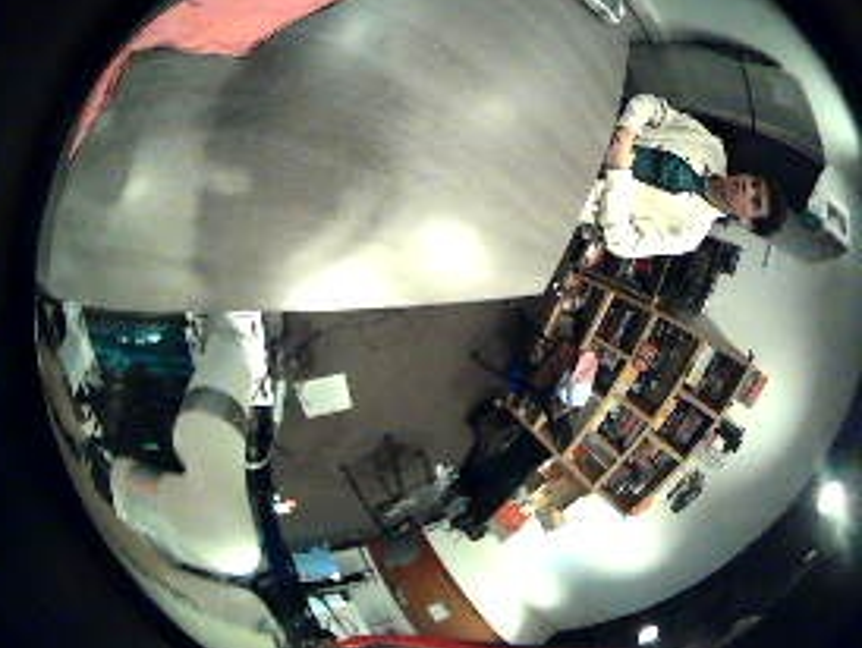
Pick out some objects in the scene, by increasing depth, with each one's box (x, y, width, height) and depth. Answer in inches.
- black office chair: [340, 434, 94, 104], 71.8 in
- black office chair: [450, 415, 101, 126], 84.7 in

